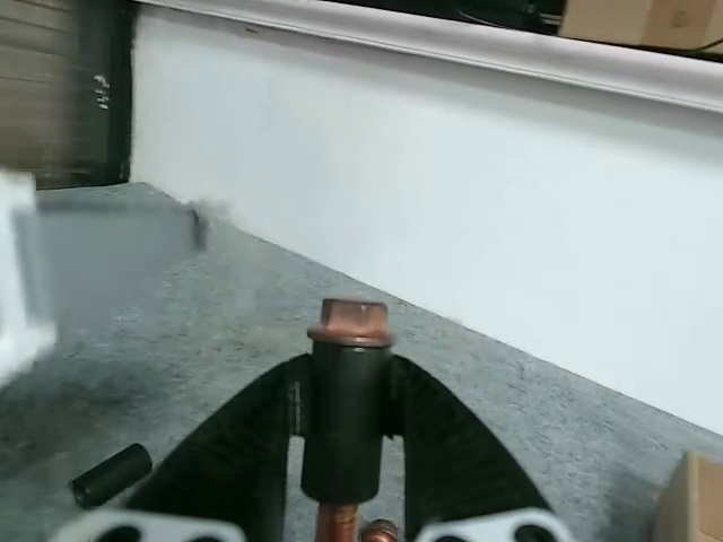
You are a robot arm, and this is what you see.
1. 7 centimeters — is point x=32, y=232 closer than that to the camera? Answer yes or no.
No
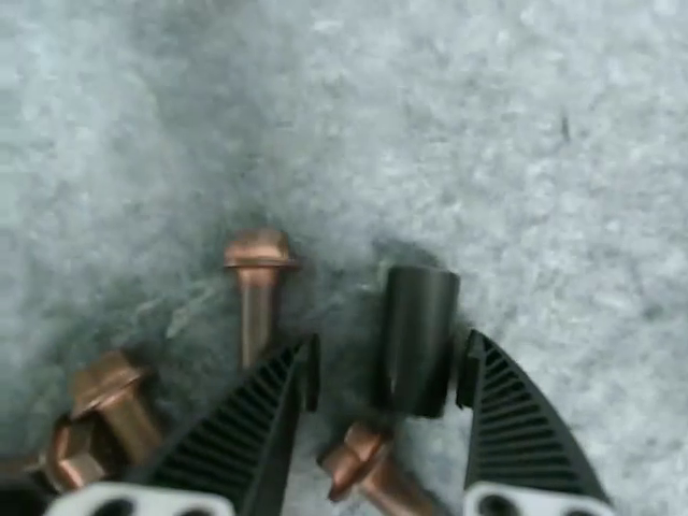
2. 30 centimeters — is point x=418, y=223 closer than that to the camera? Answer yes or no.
Yes
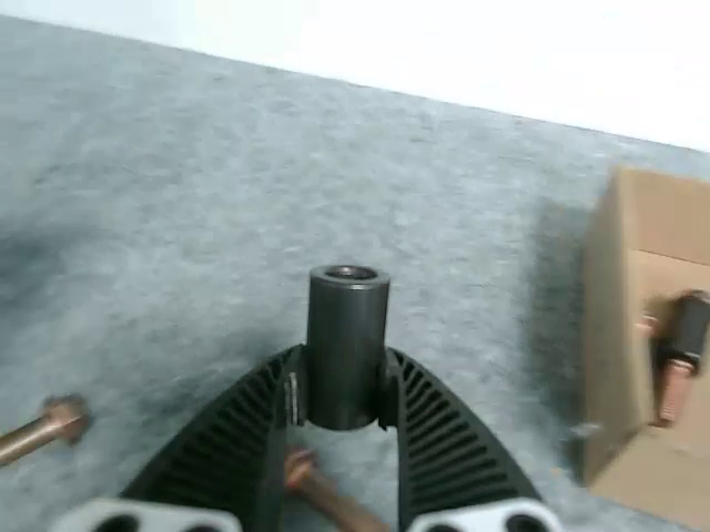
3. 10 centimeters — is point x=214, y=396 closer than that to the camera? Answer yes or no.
No
